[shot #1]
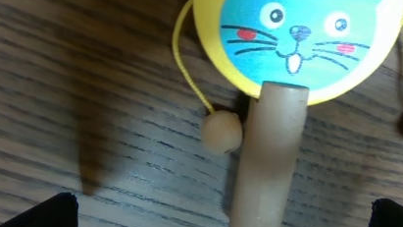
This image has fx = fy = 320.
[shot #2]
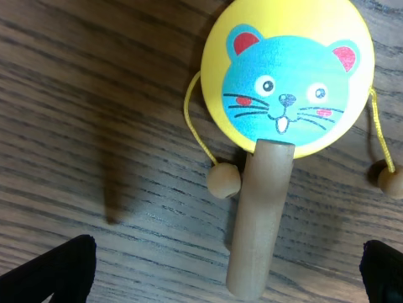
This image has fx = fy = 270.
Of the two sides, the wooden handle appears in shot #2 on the right.
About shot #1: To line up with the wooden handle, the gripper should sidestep right.
